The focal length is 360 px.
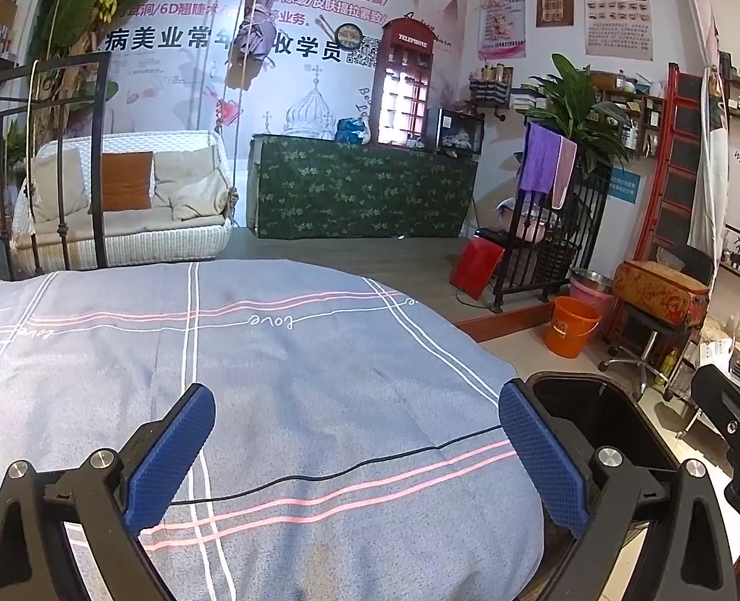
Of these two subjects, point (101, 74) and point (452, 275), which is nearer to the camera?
point (101, 74)

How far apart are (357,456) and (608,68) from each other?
2795 mm

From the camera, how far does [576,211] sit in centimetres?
206.4

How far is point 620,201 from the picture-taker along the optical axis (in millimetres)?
1873

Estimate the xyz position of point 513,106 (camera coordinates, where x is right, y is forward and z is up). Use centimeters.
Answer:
(118.2, 239.1, 155.2)

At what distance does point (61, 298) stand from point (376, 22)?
309.0 cm

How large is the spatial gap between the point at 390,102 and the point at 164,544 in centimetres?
312.9

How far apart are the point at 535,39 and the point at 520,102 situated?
670 millimetres

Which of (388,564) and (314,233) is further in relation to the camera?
(314,233)

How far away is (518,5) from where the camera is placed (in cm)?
209.8

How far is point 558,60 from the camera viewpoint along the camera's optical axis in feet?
5.383

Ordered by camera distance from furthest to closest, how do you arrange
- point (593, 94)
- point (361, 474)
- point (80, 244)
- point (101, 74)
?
point (593, 94), point (80, 244), point (101, 74), point (361, 474)

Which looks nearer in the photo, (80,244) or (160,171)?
(80,244)

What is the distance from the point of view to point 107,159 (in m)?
1.375

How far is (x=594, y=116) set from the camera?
179.5cm

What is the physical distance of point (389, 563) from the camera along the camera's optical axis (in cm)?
18.8

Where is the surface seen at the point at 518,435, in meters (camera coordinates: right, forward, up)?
(0.044, 0.094, -0.041)

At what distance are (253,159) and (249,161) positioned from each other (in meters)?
0.128

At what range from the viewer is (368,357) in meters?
0.423

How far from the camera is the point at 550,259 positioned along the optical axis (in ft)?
6.590

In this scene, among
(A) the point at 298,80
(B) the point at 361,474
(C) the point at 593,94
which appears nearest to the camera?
(B) the point at 361,474

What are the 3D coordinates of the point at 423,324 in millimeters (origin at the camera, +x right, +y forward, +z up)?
(78, 518, -35)

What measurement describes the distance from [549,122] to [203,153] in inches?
84.67
